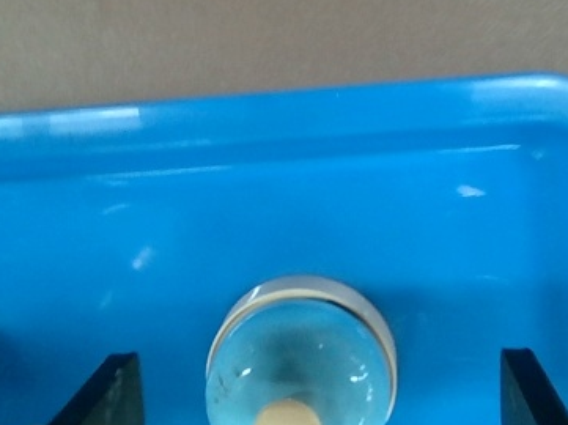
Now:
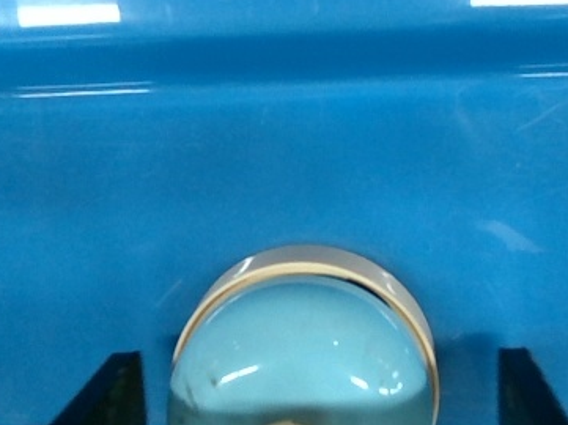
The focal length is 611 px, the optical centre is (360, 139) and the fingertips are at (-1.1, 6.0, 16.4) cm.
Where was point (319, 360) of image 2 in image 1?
[309, 358]
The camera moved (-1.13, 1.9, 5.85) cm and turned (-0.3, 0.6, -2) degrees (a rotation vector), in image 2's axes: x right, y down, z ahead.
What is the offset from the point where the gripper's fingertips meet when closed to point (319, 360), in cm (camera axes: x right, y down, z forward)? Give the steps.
Same point in image 1: (309, 358)
Lens distortion: small
With the camera's turn undone = (309, 358) rotated by (0.3, -0.6, 2) degrees = (295, 353)
Disparity in x = 295 - 319 = -24 px
Pixels from centre = 295 - 360 = -65 px
Depth = (focal length * move right - pixels from centre * move ahead) / disparity = (611 * (-1.13) - (-65) * 5.85) / (-24) = (-690.43 - (-380.25)) / (-24) = -310.18 / (-24) = 12.9 cm
Right of the camera = (x - centre x) * depth / focal length = (319 - 360) * 12.9 / 611 = -0.9 cm
Down from the camera = (y - centre y) * depth / focal length = (360 - 139) * 12.9 / 611 = 4.7 cm
From the fingertips = (right, down, depth) - fingertips = (-0.9, 4.7, 12.9) - (-1.1, 6.0, 16.4) = (0.2, -1.3, -3.5) cm
Between the fingers? maybe
